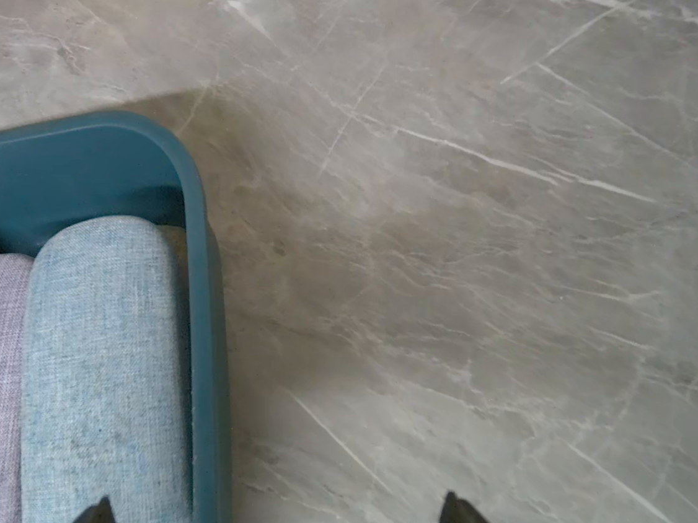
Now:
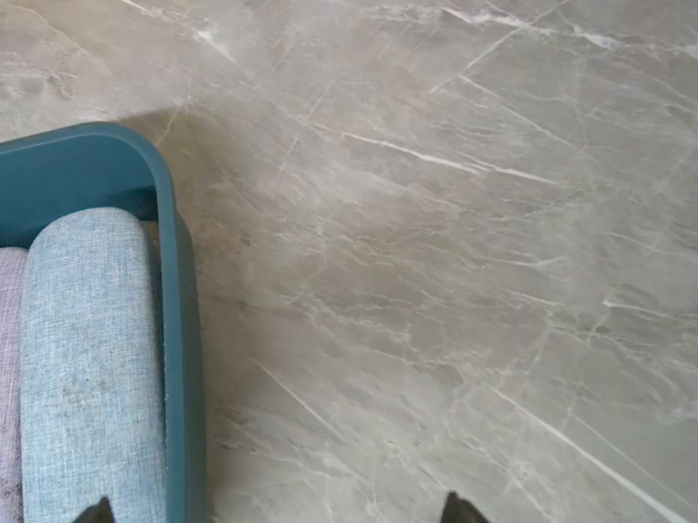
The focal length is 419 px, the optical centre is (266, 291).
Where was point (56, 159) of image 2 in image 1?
[65, 152]
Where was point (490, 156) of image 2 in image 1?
[572, 164]
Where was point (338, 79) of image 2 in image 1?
[392, 63]
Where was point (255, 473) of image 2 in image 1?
[285, 521]
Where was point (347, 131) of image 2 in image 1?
[401, 125]
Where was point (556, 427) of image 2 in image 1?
[645, 496]
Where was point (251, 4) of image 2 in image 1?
out of view
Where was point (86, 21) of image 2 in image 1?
out of view
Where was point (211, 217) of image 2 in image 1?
[240, 220]
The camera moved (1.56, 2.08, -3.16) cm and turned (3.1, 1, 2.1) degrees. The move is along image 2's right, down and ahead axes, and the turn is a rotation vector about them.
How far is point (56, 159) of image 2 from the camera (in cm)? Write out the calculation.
Same point in image 1: (65, 152)
Lens distortion: small, but non-square pixels can throw off triangulation
Depth ≈ 22.7 cm
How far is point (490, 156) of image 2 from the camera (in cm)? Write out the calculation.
Same point in image 1: (572, 164)
Lens distortion: small, but non-square pixels can throw off triangulation
Depth ≈ 24.5 cm
